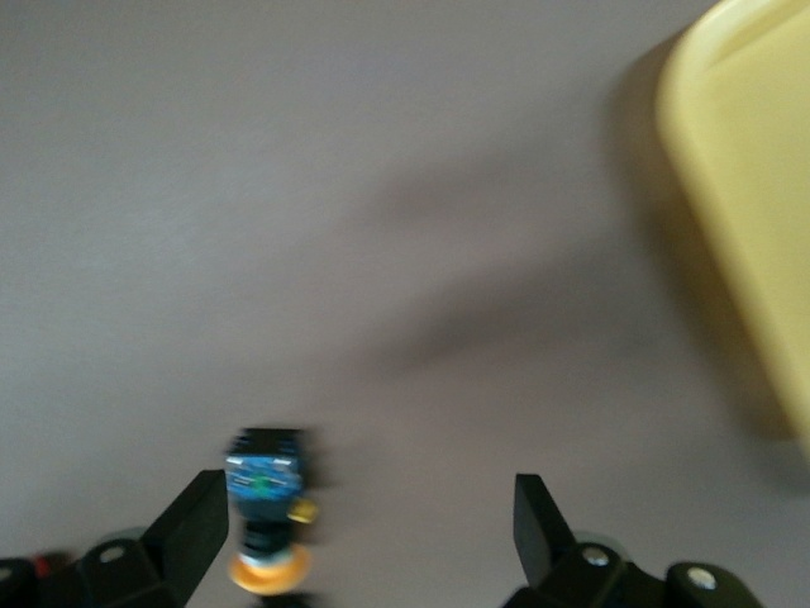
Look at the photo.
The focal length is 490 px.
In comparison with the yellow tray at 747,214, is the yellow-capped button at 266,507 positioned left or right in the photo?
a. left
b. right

a

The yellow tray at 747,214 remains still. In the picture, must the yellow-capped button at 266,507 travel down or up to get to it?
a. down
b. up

b

